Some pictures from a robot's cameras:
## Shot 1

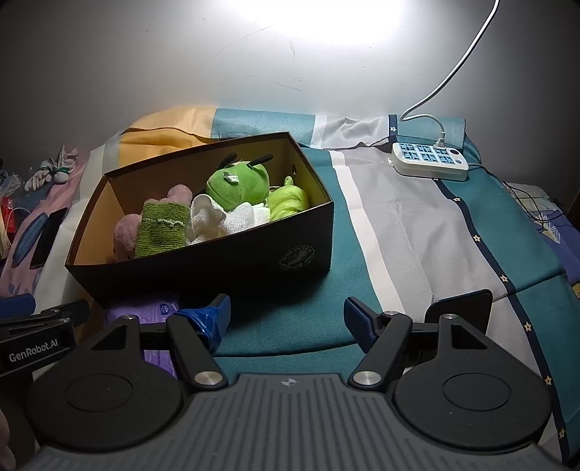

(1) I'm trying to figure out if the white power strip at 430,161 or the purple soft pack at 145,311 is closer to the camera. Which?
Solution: purple soft pack
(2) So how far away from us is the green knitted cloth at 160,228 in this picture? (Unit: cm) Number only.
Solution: 28.3
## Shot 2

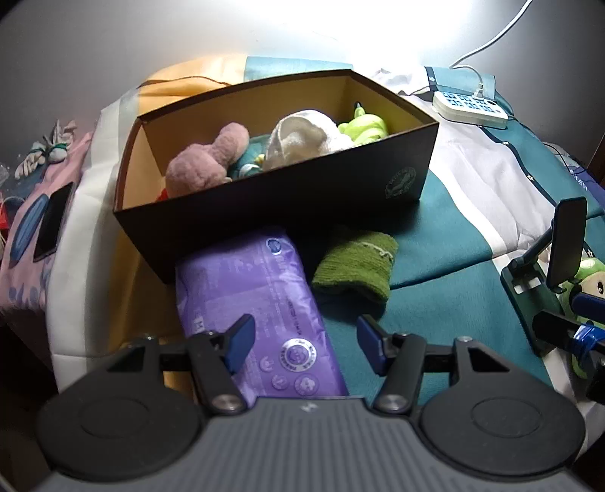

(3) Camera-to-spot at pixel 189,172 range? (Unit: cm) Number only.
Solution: 25.1
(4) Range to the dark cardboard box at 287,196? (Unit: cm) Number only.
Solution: 22.5
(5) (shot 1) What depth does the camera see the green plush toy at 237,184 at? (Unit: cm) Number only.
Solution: 33.5
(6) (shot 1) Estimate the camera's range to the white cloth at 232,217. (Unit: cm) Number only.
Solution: 31.3
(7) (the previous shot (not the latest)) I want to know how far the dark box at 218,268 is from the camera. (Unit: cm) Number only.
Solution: 27.4
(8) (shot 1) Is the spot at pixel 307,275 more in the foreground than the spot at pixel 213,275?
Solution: no
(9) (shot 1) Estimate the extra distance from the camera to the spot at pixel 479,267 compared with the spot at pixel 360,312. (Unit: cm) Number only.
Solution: 21.9
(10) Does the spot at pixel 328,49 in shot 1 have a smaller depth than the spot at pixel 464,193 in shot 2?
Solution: no
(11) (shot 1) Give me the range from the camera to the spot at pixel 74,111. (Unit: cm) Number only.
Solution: 52.6
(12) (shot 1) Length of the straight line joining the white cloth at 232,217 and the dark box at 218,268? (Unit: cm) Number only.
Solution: 6.8
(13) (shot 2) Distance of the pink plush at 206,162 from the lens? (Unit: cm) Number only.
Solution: 26.0
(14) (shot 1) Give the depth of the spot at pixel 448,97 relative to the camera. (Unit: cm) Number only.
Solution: 55.8
